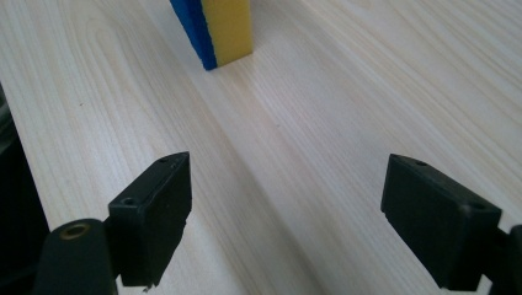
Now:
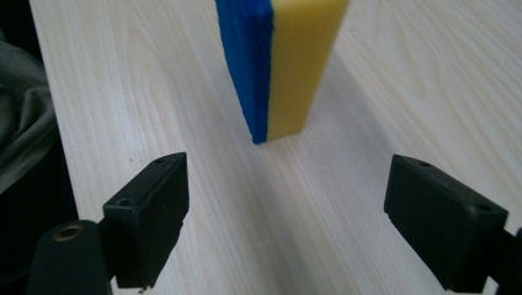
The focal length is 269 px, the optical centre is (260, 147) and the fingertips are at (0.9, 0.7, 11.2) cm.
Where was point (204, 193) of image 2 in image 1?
[165, 131]
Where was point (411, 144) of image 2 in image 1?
[363, 48]
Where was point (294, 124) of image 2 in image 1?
[242, 48]
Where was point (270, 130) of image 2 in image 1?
[219, 58]
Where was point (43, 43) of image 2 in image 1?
out of view
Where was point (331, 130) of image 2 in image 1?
[282, 47]
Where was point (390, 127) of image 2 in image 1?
[340, 36]
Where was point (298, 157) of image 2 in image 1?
[252, 77]
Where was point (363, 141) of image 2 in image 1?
[315, 53]
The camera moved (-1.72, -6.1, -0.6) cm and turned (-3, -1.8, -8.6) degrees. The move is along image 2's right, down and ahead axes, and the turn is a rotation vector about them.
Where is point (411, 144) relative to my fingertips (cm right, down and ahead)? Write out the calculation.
Same point in image 1: (363, 48)
Lens distortion: small
Corrected for the turn = (363, 48) rotated by (3, 1.8, 8.6) degrees = (390, 48)
Shift in y = 48 - 144 = -96 px
Pixels from centre = 48 - 147 = -99 px
Depth = (focal length * move down - pixels from centre * move ahead) / shift = (269 * (-6.1) - (-99) * (-0.6)) / (-96) = (-1640.9 - 59.4) / (-96) = -1700.3 / (-96) = 17.7 cm
Right of the camera ≈ 10.1 cm
Down from the camera ≈ -0.2 cm
Offset = (right, down, depth) - fingertips = (10.1, -0.2, 17.7) - (0.9, 0.7, 11.2) = (9.2, -0.9, 6.5) cm
Between the fingers? no
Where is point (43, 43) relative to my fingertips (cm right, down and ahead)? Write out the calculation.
Same point in image 1: out of view, so can't triangulate
Depth by eye ≈ 20.7 cm
Right of the camera ≈ -16.9 cm
Down from the camera ≈ -8.1 cm
Offset = (right, down, depth) - fingertips = (-16.9, -8.1, 20.7) - (0.9, 0.7, 11.2) = (-17.8, -8.8, 9.5) cm
Between the fingers? no
